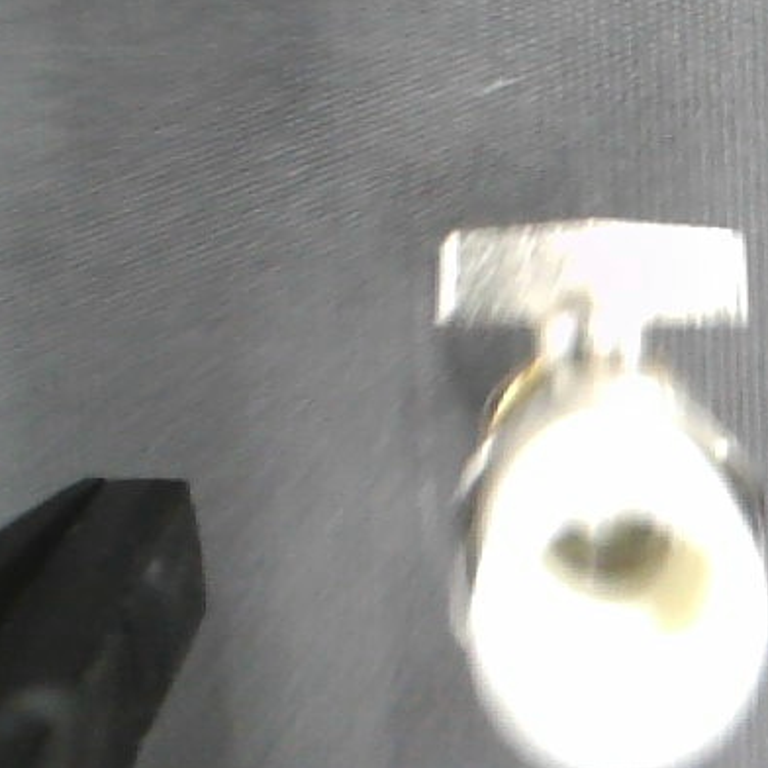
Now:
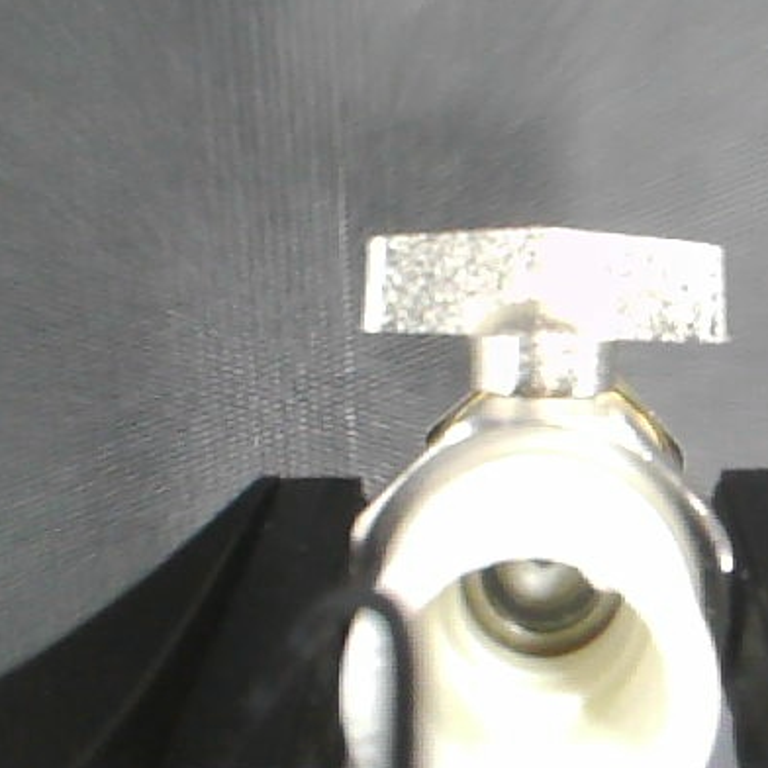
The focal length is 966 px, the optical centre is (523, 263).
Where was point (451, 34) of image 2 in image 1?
[537, 91]
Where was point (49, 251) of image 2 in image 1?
[128, 318]
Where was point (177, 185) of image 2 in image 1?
[256, 249]
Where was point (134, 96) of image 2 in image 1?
[214, 160]
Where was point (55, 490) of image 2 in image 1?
hidden
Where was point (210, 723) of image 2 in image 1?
on the gripper
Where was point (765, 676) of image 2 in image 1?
on the gripper
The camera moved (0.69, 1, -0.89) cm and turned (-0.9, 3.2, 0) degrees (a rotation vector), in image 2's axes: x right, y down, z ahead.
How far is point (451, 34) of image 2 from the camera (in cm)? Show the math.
Same point in image 1: (537, 91)
Lens distortion: small
Without the rotation = (537, 91) rotated by (0.9, -3.2, 0) degrees = (483, 75)
Shift in y = 75 - 34 = 41 px
Pixels from centre = 75 - 263 = -188 px
Depth = (focal length * move down - pixels from centre * move ahead) / shift = (966 * 1 - (-188) * (-0.89)) / 41 = (966 - 167.32) / 41 = 798.68 / 41 = 19.5 cm
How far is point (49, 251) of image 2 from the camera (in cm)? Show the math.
Same point in image 1: (128, 318)
Lens distortion: small
Without the rotation = (128, 318) rotated by (0.9, -3.2, 0) degrees = (64, 304)
Shift in y = 304 - 251 = 53 px
Pixels from centre = 304 - 263 = 41 px
Depth = (focal length * move down - pixels from centre * move ahead) / shift = (966 * 1 - 41 * (-0.89)) / 53 = (966 - (-36.49)) / 53 = 1002.49 / 53 = 18.9 cm
